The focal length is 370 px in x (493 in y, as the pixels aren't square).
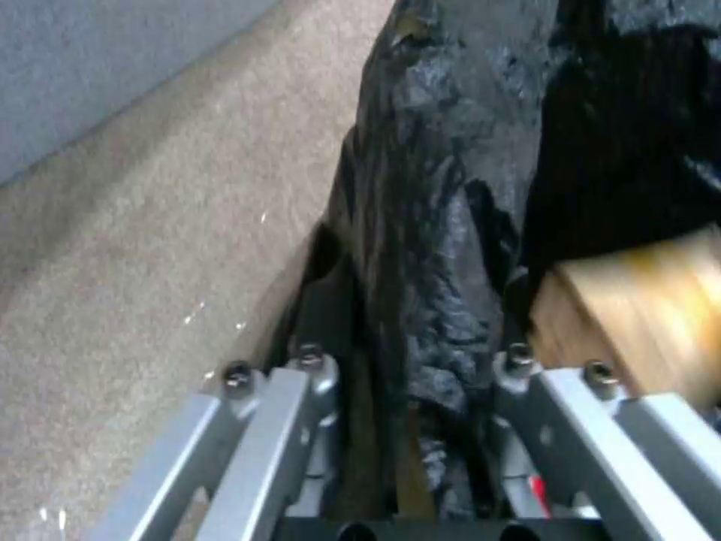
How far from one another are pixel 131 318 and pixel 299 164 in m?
0.19

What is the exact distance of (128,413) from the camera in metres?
0.28

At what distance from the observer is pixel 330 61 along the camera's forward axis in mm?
430

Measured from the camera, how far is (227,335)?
32.0cm

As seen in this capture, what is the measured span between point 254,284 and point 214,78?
171mm

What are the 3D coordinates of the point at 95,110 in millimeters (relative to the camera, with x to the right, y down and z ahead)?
(-228, -104, 311)

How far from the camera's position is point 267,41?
40.8 cm

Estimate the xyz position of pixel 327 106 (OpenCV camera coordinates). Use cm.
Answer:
(-4.0, -14.1, 41.4)

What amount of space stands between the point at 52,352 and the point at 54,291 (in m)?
0.04

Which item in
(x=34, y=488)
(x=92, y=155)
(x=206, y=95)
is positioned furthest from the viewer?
(x=206, y=95)

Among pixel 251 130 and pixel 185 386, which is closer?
pixel 185 386

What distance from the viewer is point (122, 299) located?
300mm

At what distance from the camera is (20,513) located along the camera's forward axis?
0.817 ft

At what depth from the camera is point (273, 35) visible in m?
0.41

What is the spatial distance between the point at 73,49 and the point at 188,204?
0.379ft

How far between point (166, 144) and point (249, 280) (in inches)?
4.92

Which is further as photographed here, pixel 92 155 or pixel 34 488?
pixel 92 155

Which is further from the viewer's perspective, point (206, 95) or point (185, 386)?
point (206, 95)

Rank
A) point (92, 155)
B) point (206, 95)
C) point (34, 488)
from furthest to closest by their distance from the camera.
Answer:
point (206, 95) > point (92, 155) > point (34, 488)

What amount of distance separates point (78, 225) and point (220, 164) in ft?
0.40

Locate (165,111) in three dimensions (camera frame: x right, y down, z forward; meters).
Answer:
(-0.189, -0.117, 0.350)

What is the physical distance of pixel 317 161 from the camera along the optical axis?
15.42 inches

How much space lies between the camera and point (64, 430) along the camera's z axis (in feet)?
0.88
